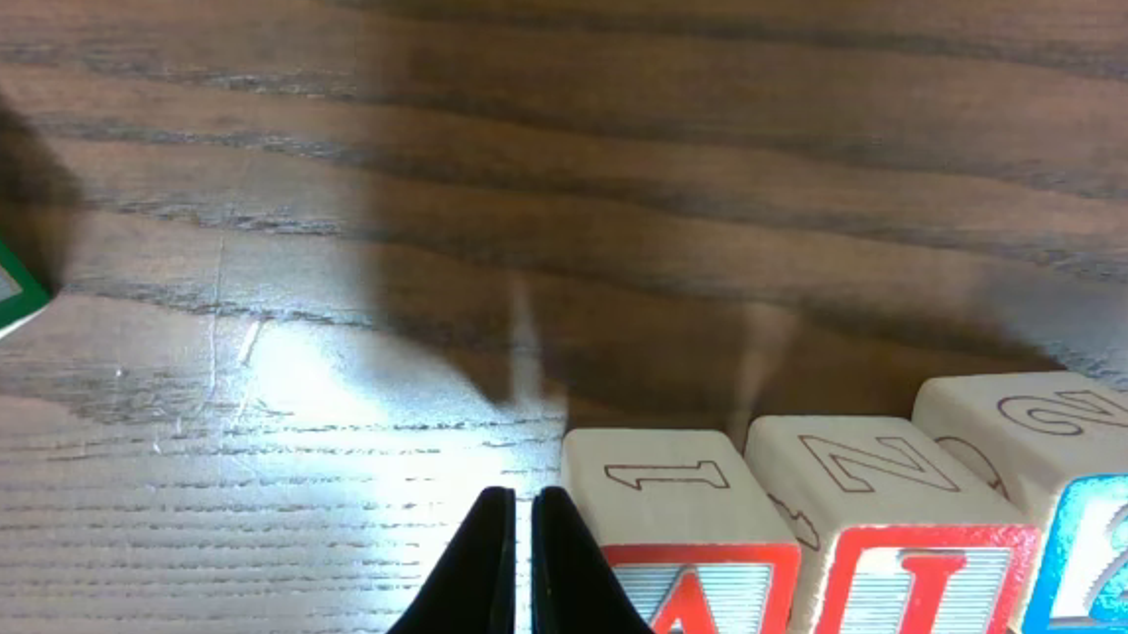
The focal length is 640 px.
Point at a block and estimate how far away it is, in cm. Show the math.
Location: (918, 556)
Edges: (806, 530), (1034, 530)
Apparent size = 1034 − 806 = 228 px
Actual size ≈ 3.1 cm
Depth = focal length × actual size / apparent size = 640 × 3.1 / 228 = 8.7 cm
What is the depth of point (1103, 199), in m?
0.105
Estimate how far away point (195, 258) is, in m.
0.099
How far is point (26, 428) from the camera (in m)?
0.107
